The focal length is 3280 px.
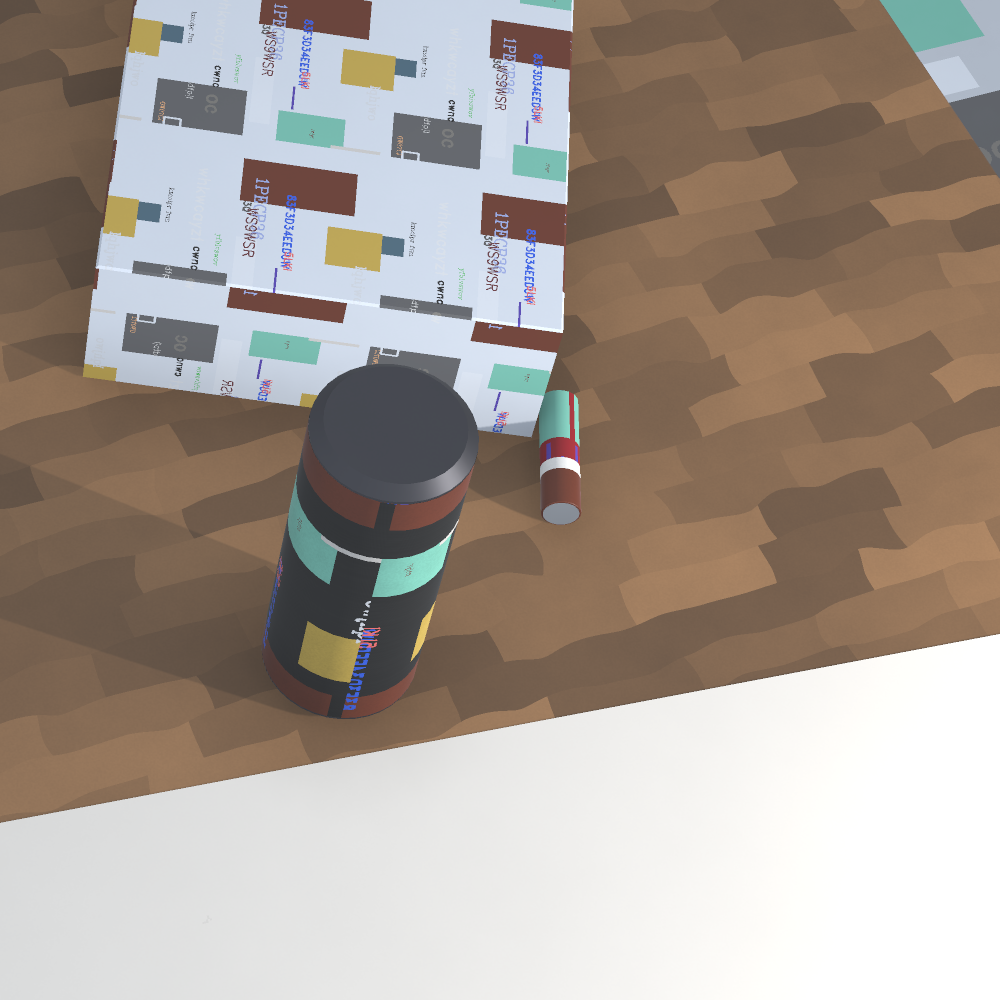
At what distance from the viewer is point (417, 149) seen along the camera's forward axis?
3.837 feet

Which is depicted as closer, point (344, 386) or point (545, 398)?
point (344, 386)

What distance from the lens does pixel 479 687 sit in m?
1.117

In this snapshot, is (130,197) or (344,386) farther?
(130,197)

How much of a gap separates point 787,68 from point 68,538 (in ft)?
1.228

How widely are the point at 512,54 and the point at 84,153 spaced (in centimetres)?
16.4

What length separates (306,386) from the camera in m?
1.163

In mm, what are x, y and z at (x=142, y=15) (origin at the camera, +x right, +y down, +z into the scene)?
(-129, -175, 1184)

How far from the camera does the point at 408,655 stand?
1.079m

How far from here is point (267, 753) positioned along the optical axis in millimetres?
1087

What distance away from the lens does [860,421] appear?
1214mm

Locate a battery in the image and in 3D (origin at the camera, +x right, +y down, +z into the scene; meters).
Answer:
(559, 458), at (0.021, -0.015, 1.162)

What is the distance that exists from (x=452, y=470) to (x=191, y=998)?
0.614 feet

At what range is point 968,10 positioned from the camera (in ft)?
7.972

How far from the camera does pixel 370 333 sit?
3.731 feet

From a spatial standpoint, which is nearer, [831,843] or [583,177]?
[831,843]

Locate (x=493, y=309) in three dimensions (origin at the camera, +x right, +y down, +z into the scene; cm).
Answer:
(-0.2, -6.6, 113.3)

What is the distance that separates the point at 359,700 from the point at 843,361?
255 mm
